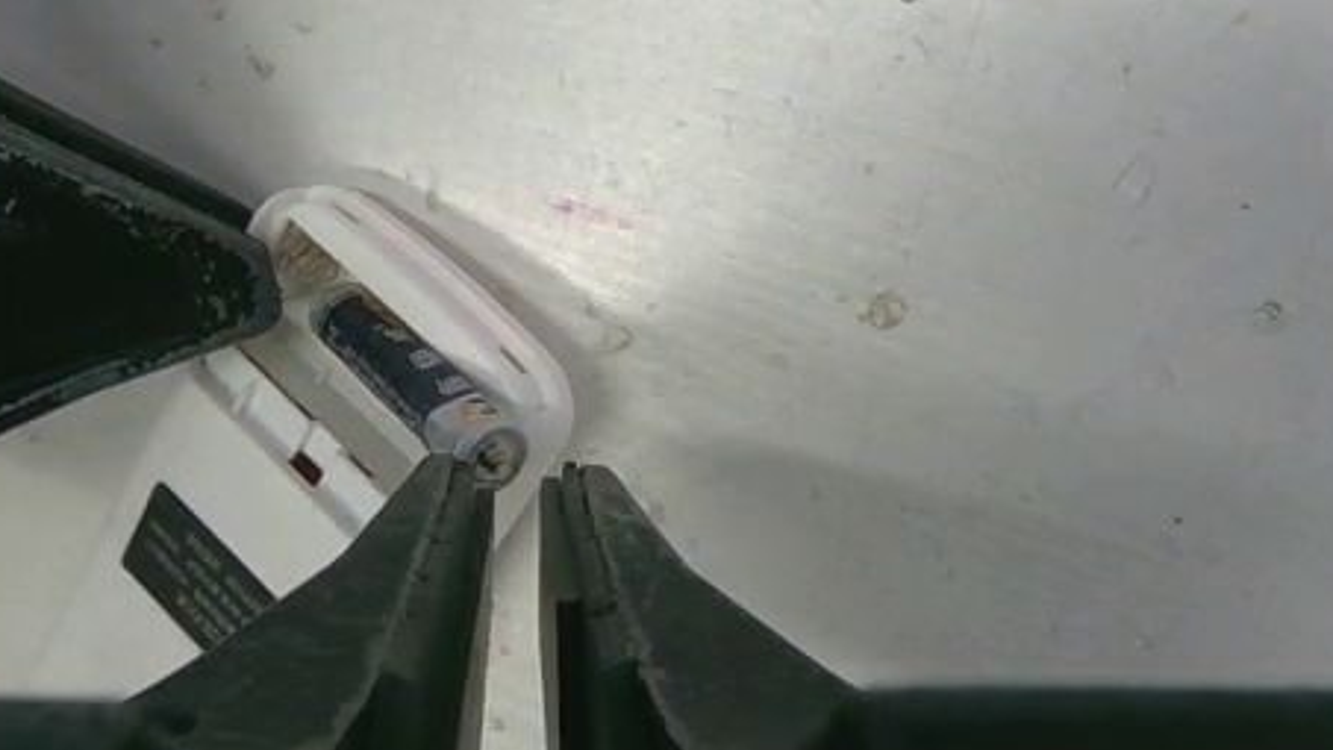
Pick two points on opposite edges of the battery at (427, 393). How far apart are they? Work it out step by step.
True size ≈ 3.7 cm
Edge pixels: (326, 298), (514, 475)
Size in the image = sqrt((514 - 326)^2 + (475 - 298)^2) = 258 px
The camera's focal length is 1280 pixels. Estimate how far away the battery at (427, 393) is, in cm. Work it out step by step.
Distance = focal length * true size / size in the image = 1280 * 3.7 / 258 = 18.4 cm
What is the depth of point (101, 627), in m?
0.213
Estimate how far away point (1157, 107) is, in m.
0.147
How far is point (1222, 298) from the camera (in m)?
0.149
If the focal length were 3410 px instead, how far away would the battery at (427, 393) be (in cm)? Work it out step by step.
Distance = focal length * true size / size in the image = 3410 * 3.7 / 258 = 48.9 cm
